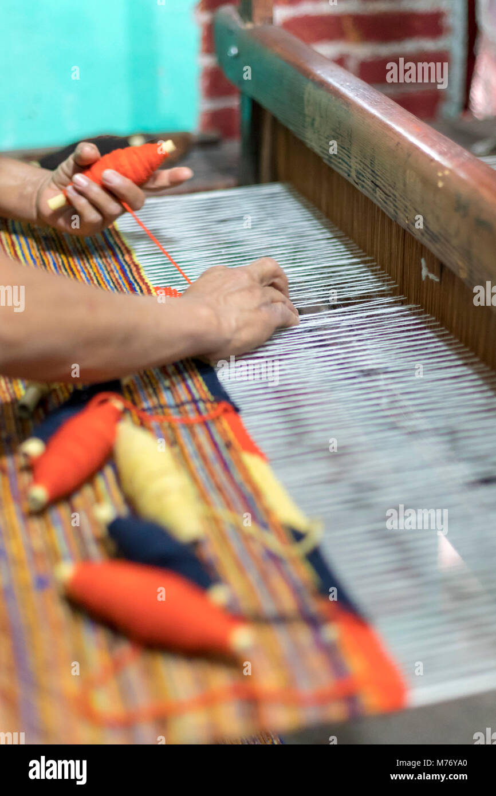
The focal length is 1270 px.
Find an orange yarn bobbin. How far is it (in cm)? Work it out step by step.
Pixel: (153, 606)
Endpoints: (59, 570), (249, 643)
Size in pixels = sqrt((249 - 59)^2 + (643 - 570)^2) = 204 px
Real size: about 15.0 cm
Distance from the camera = focal length * real size / size in pixels = 1270 * 15.0 / 204 = 93.4 cm
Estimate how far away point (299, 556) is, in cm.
100.7
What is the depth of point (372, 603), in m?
0.97
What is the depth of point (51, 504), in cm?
105.2
